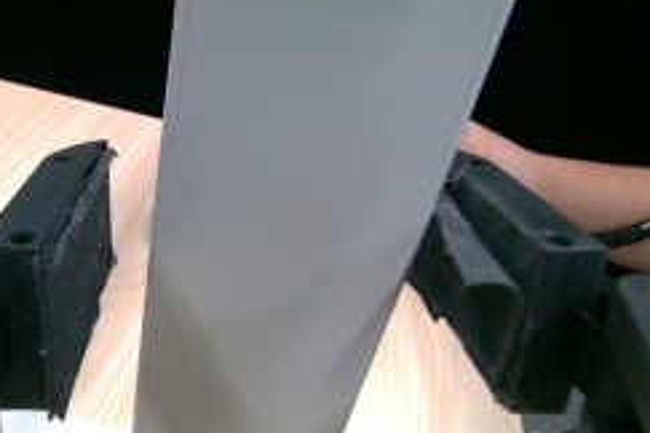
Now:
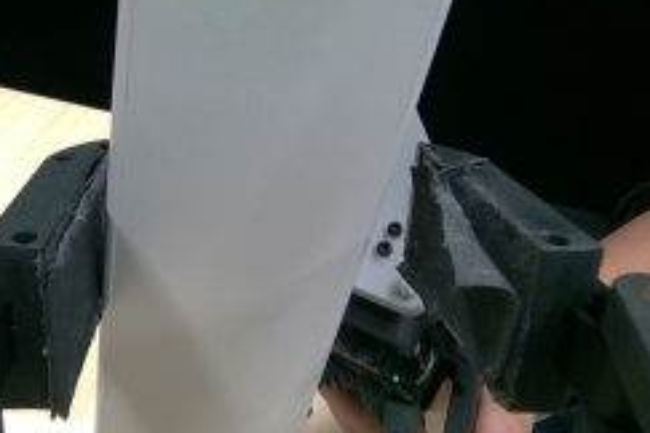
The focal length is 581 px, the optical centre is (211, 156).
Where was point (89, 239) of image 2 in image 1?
on the gripper
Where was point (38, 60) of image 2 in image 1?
[79, 65]
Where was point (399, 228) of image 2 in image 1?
hidden
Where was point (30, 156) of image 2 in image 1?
hidden
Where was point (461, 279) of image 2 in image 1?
on the gripper
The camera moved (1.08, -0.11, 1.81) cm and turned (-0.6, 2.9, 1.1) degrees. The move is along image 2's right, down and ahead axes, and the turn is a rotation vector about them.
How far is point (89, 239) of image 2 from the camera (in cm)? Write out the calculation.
Match in image 1: it moves with the camera, so can't triangulate
Depth ≈ 8.7 cm
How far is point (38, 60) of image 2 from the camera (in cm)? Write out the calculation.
Match in image 1: (79, 65)
Lens distortion: small
Without the rotation = (79, 65) rotated by (0.6, -2.9, -1.1) degrees = (46, 60)
Shift in x = 46 - 38 = 8 px, too small to triangulate
Depth ≈ 120.8 cm
